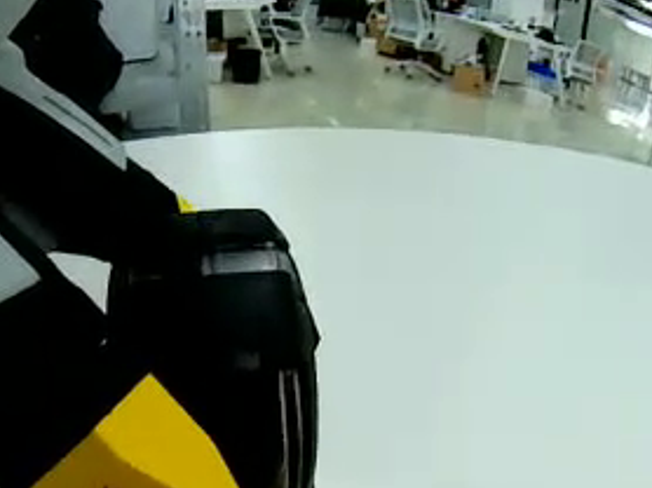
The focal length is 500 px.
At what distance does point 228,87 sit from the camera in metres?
3.813

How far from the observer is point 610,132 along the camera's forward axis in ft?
13.551

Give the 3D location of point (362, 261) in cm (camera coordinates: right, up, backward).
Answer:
(2.0, -0.9, -27.1)

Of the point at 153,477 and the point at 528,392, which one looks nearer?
the point at 153,477

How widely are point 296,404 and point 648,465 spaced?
0.175 metres

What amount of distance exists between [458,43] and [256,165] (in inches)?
193.19

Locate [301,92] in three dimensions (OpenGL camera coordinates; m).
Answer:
(-0.158, 1.180, -3.734)

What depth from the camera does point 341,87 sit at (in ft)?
12.945

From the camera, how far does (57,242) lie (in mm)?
140

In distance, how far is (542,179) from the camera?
0.444m

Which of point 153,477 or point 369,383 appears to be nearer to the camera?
point 153,477

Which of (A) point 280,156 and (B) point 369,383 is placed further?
(A) point 280,156

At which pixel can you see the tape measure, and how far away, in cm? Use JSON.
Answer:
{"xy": [240, 348], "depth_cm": 9.0}

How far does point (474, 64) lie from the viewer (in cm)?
448.2

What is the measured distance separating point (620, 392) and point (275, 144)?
0.344 metres

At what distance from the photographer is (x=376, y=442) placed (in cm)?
16.8

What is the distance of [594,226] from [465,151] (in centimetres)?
16.0

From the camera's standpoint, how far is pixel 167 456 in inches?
2.70
